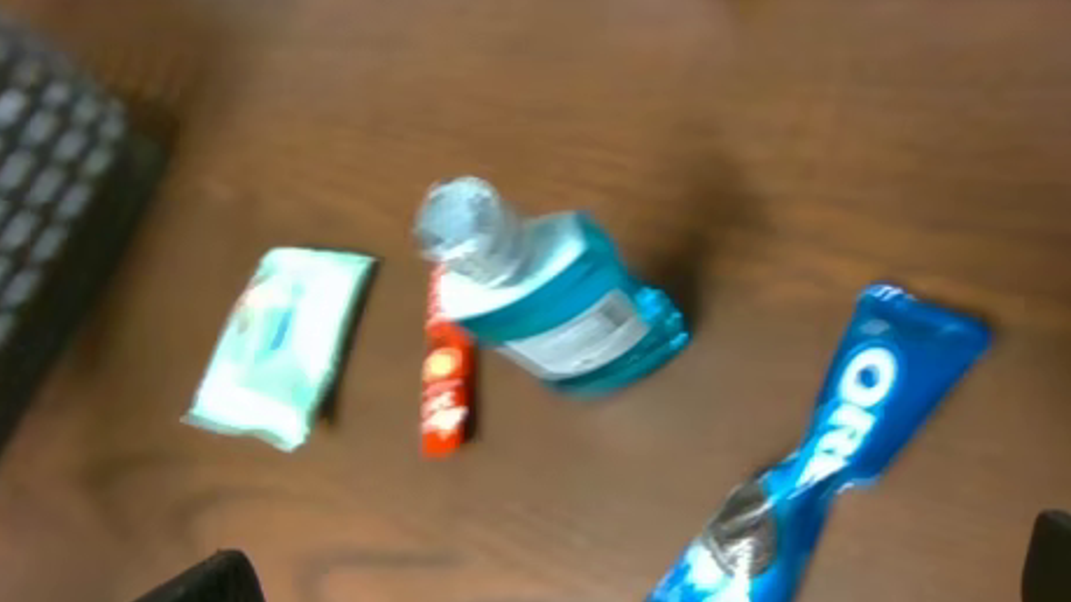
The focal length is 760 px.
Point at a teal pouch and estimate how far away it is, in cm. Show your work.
Pixel: (278, 355)
Opposite edges: (243, 435), (325, 249)
Size in pixels = sqrt((325 - 243)**2 + (435 - 249)**2) = 203 px
Actual size ~ 12.6 cm
Depth = focal length * actual size / size in pixels = 760 * 12.6 / 203 = 47.2 cm
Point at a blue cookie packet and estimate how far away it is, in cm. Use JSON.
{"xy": [911, 348], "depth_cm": 33.3}
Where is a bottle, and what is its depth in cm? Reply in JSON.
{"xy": [537, 288], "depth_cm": 29.0}
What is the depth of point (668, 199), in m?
0.435
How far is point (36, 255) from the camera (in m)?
0.533
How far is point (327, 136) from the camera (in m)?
0.553
